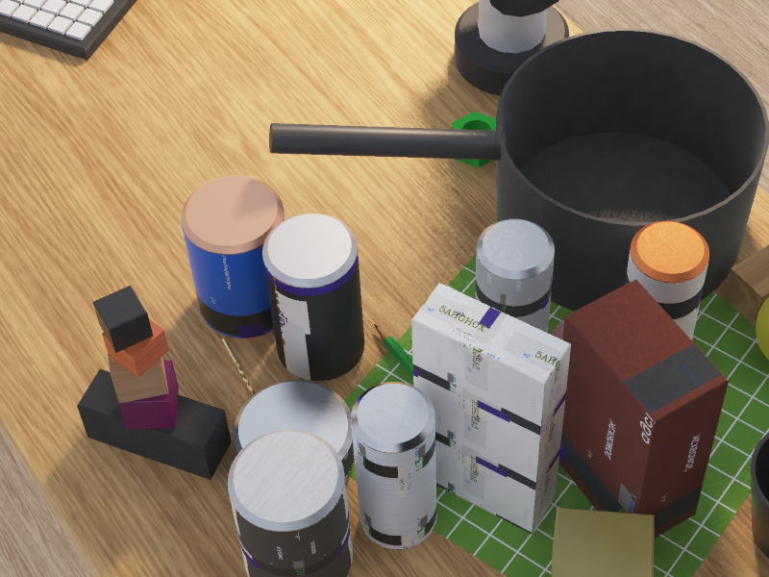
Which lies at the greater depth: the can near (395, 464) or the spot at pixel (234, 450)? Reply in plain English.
I'd go with the spot at pixel (234, 450).
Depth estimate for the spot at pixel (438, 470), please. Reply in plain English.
Around 1080 mm.
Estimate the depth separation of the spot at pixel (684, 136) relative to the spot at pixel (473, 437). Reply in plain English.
The spot at pixel (684, 136) is farther by 248 mm.
